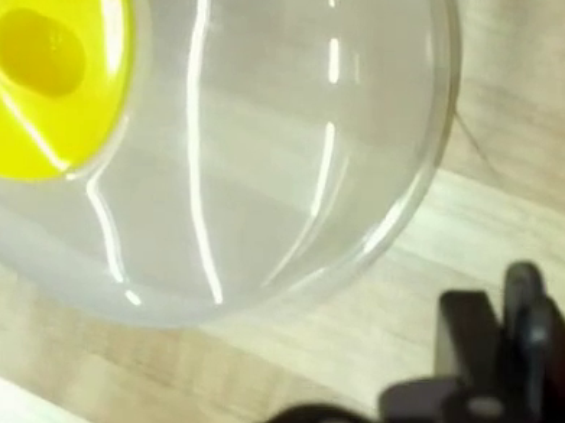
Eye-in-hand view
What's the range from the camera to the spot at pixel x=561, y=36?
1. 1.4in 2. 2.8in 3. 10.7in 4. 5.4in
3. 10.7in
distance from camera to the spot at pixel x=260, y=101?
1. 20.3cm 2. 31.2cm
2. 31.2cm
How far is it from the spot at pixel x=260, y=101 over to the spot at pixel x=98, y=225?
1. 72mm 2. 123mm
1. 72mm
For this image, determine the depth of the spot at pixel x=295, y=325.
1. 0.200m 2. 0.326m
2. 0.326m
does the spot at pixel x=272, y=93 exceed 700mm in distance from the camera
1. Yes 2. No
2. No
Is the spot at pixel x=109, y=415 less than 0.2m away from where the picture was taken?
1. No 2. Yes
1. No
